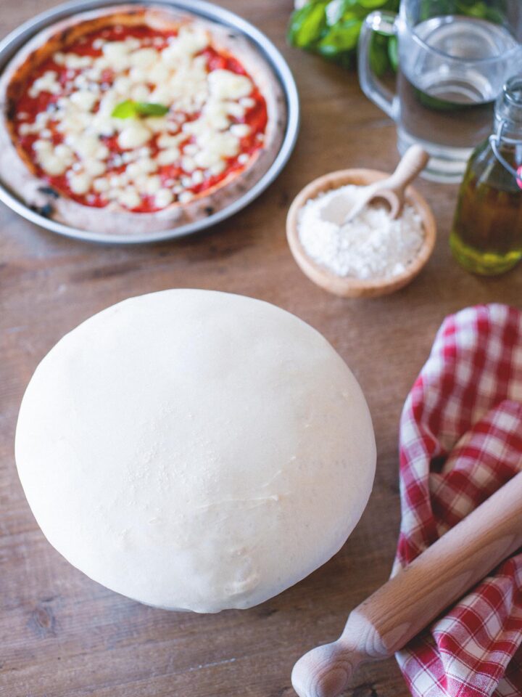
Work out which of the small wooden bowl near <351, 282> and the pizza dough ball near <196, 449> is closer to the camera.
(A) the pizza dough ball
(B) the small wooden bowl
(A) the pizza dough ball
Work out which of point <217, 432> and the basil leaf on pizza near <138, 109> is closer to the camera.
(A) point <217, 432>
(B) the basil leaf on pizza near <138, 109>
(A) point <217, 432>
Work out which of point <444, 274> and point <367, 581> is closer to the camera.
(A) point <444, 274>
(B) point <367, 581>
(B) point <367, 581>
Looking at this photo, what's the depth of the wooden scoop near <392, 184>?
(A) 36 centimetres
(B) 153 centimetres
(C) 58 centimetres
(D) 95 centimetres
(D) 95 centimetres
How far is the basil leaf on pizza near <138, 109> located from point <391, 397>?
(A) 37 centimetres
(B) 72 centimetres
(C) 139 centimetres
(A) 37 centimetres
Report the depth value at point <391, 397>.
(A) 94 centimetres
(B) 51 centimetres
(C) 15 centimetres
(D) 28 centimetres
(A) 94 centimetres
